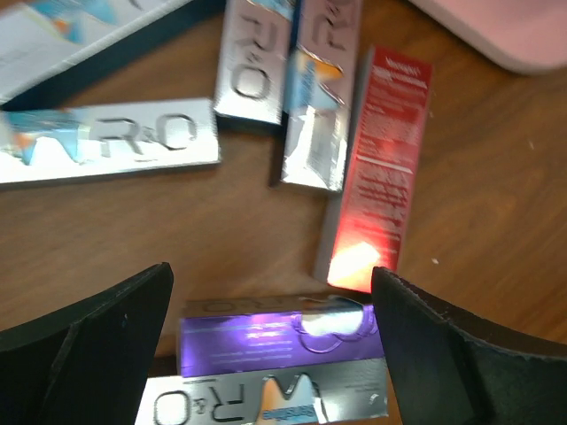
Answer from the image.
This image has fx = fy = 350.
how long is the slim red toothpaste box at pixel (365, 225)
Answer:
19.1 cm
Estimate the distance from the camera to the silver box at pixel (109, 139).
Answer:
22.8 cm
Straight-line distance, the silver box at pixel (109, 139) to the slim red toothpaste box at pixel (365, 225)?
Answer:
19.2 cm
